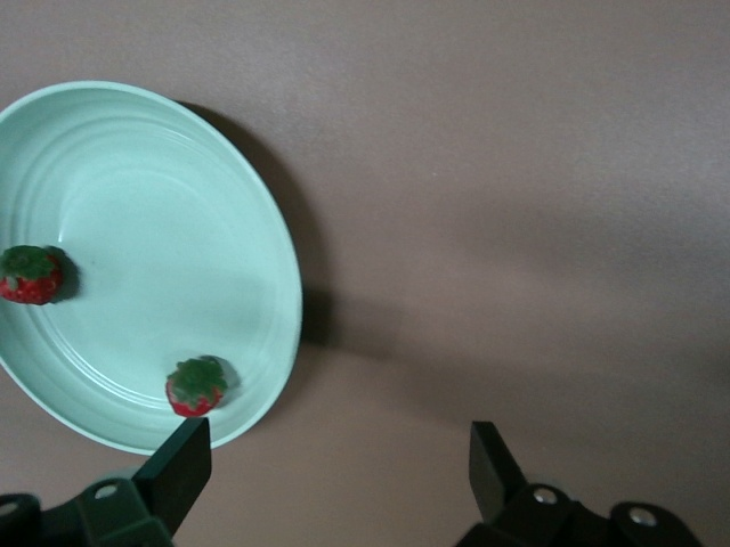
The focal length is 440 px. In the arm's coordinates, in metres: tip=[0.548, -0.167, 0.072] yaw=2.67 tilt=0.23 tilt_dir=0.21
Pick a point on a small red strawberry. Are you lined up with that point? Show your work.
Small red strawberry: at (31, 276)
Where the gripper would land: (374, 362)
Error right in the image ≈ -0.180 m
Error up in the image ≈ 0.050 m
Image right, in the arm's axes = (cos(yaw), sin(yaw)) = (cos(2.67), sin(2.67)) = (-0.891, 0.454)
Image up, in the arm's axes = (-sin(yaw), cos(yaw)) = (-0.454, -0.891)
Move = error right · image right + error up · image up = -0.180 · (-0.891, 0.454) + 0.050 · (-0.454, -0.891) = (0.138, -0.126) m
Target = tip + move = (0.548, -0.167) + (0.138, -0.126) = (0.686, -0.293) m
Distance to move = √(0.138² + (-0.126)²) = 0.187 m
Lined up (within 0.02 m)? 0.187 ≥ 0.02, so no
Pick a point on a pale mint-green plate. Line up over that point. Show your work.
Pale mint-green plate: at (118, 179)
Where the gripper would land: (374, 362)
Error right in the image ≈ -0.137 m
Error up in the image ≈ 0.099 m
Image right, in the arm's axes = (cos(yaw), sin(yaw)) = (cos(2.67), sin(2.67)) = (-0.891, 0.454)
Image up, in the arm's axes = (-sin(yaw), cos(yaw)) = (-0.454, -0.891)
Move = error right · image right + error up · image up = -0.137 · (-0.891, 0.454) + 0.099 · (-0.454, -0.891) = (0.077, -0.150) m
Target = tip + move = (0.548, -0.167) + (0.077, -0.150) = (0.625, -0.317) m
Distance to move = √(0.077² + (-0.150)²) = 0.169 m
Lined up already (within 0.02 m)? 0.169 ≥ 0.02, so no
